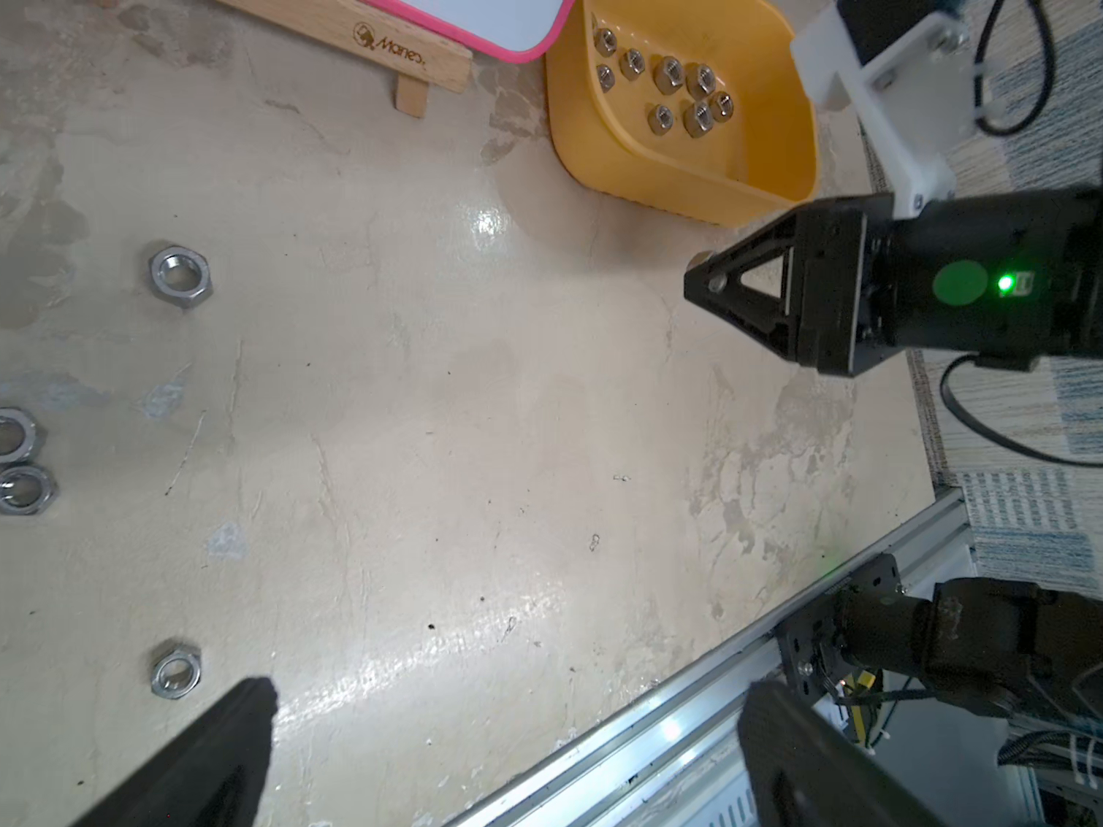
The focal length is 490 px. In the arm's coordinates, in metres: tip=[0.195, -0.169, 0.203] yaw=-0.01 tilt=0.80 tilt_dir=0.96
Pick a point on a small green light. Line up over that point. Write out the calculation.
Small green light: at (1006, 284)
Spot straight below the gripper: (337, 583)
Error right in the picture: about 0.184 m
Error up in the picture: about 0.108 m
Picture right, in the arm's axes = (cos(yaw), sin(yaw)) = (cos(-0.01), sin(-0.01)) = (1.000, -0.010)
Picture up, in the arm's axes = (-sin(yaw), cos(yaw)) = (0.010, 1.000)
Move = error right * picture right + error up * picture up = 0.184 * (1.000, -0.010) + 0.108 * (0.010, 1.000) = (0.185, 0.106) m
New position = tip + move = (0.195, -0.169) + (0.185, 0.106) = (0.380, -0.063) m
Length of the move = sqrt(0.185^2 + 0.106^2) = 0.213 m
Lined up before the move (within 0.02 m)? 0.213 >= 0.02, so no
